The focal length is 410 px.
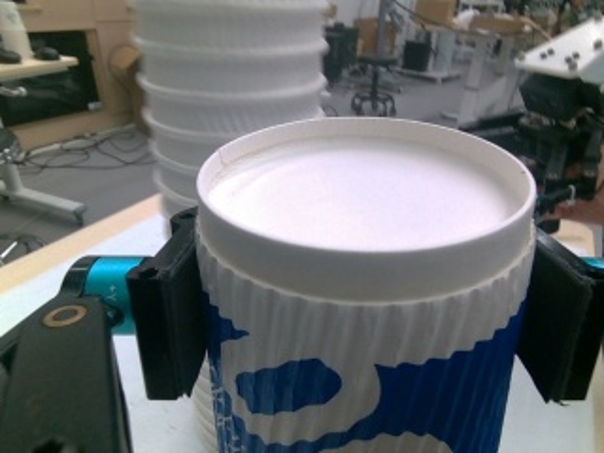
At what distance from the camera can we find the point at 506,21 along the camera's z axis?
7.220 ft

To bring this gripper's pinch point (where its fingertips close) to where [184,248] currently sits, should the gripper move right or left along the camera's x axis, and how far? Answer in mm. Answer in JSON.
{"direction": "left", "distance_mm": 38}

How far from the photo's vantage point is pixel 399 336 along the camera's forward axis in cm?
6.3

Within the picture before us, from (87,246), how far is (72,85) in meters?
2.468

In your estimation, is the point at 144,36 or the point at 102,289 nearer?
the point at 102,289

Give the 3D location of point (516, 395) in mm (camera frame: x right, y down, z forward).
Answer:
(172, 135, 320)

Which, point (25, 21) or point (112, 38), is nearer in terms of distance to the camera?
point (25, 21)

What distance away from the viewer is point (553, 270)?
8.0 cm

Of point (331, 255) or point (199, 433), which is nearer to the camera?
point (331, 255)

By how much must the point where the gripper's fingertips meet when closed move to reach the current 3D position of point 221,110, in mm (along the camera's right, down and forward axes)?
(-44, -51, 43)

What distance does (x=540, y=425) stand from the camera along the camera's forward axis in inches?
11.73

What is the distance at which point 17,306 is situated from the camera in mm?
389

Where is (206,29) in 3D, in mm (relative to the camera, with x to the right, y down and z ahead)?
(-33, -69, 144)

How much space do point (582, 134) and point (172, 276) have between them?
0.328 metres

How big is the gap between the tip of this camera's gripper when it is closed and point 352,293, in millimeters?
51

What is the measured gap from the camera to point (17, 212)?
178.5cm

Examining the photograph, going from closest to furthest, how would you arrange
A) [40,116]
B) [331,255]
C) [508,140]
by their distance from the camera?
[331,255] → [508,140] → [40,116]

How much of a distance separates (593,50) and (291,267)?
1.065 feet

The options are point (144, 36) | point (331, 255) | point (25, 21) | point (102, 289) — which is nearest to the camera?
point (331, 255)

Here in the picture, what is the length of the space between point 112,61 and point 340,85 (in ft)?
7.755

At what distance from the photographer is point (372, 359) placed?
6.5cm

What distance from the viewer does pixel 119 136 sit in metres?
2.636

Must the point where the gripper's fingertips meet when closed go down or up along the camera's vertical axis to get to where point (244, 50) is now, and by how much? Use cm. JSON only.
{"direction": "up", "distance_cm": 7.1}

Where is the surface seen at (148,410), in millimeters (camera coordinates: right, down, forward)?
(-112, 134, 301)

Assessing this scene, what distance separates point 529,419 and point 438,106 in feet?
12.751

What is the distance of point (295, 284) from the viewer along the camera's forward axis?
2.53 inches

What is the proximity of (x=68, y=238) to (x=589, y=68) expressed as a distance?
53.7 cm
